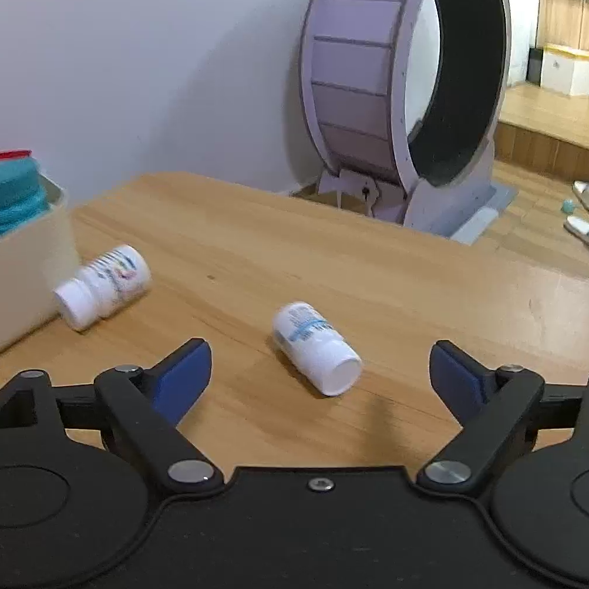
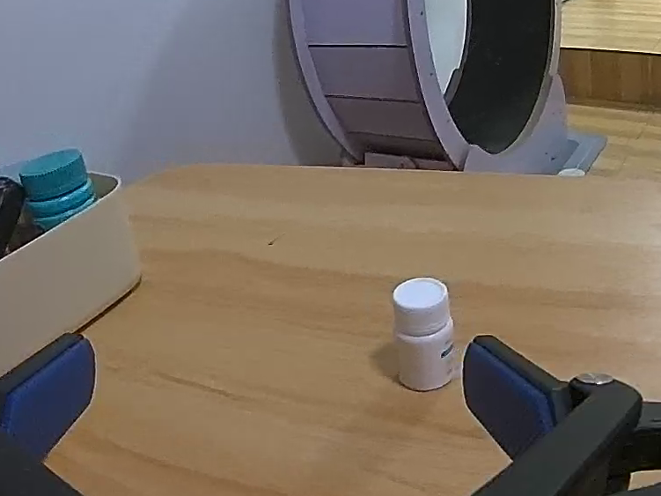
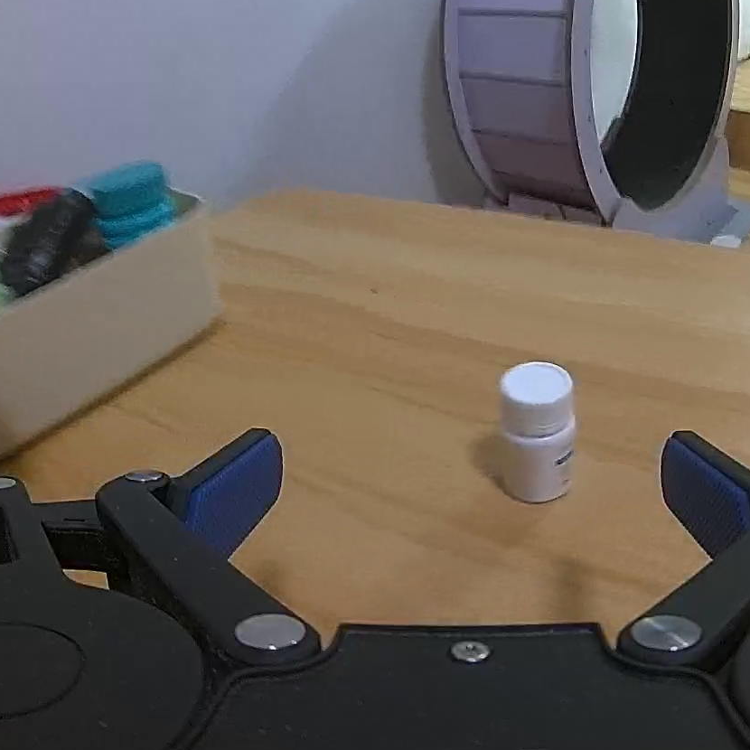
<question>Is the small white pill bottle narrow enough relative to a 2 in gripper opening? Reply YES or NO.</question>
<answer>YES</answer>
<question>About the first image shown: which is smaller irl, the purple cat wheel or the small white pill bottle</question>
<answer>The small white pill bottle</answer>
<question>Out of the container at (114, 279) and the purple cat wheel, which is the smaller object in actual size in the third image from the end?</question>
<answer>The container</answer>
